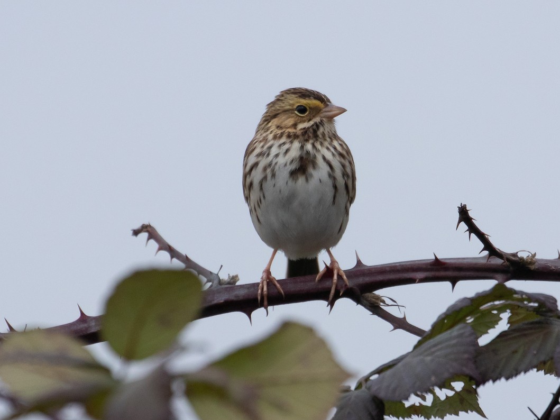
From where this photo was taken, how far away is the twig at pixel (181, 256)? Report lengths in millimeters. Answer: roughly 552 mm
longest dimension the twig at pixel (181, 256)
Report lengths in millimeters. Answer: roughly 55 mm
